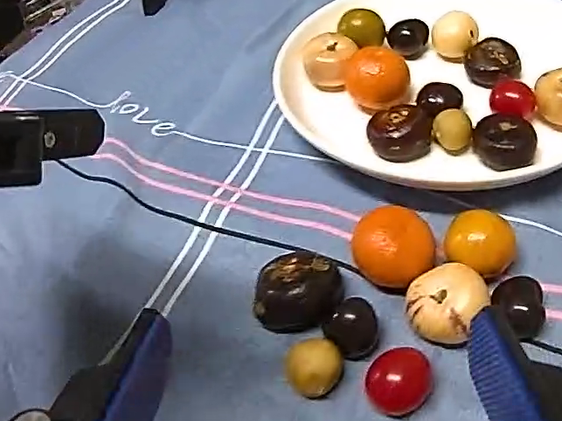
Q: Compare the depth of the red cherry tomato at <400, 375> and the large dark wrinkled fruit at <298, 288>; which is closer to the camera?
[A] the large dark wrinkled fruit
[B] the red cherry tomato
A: B
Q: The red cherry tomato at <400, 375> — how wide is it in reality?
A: 30 mm
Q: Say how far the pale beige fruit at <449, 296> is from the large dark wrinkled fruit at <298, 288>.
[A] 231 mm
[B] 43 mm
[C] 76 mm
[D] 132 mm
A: C
